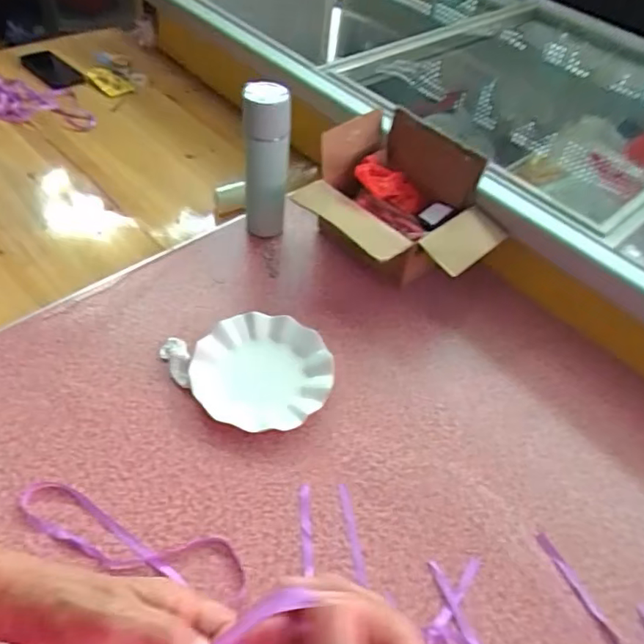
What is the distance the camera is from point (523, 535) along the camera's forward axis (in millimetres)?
622

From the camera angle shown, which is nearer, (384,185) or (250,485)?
(250,485)

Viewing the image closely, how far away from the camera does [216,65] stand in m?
1.260

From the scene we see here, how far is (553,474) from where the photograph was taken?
2.213 feet

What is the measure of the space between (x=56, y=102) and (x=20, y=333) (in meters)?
0.640

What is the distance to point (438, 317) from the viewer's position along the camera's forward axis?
818 millimetres

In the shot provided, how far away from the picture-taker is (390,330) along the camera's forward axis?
79.9cm

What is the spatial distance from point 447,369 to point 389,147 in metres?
0.354

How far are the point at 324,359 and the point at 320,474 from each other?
0.522 feet

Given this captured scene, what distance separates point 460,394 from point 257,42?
836mm

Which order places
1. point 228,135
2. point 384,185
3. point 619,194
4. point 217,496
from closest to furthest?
point 217,496 < point 384,185 < point 619,194 < point 228,135

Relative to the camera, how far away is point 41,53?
4.239 feet

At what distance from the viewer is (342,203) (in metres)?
0.808

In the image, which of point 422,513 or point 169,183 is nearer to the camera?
point 422,513

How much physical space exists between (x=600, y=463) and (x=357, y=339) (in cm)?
35.6

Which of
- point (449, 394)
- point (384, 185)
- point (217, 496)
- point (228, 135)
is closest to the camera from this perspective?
point (217, 496)

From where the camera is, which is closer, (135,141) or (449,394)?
(449,394)

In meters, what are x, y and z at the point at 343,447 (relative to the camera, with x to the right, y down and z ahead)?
(0.027, 0.158, 0.674)

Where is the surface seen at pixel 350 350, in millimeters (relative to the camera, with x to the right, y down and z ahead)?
(41, 41, 776)

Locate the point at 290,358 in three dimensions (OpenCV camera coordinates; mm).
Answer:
(-44, 50, 746)

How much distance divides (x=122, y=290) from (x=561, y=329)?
659 mm

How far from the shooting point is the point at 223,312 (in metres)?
0.797

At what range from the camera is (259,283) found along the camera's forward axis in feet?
2.739
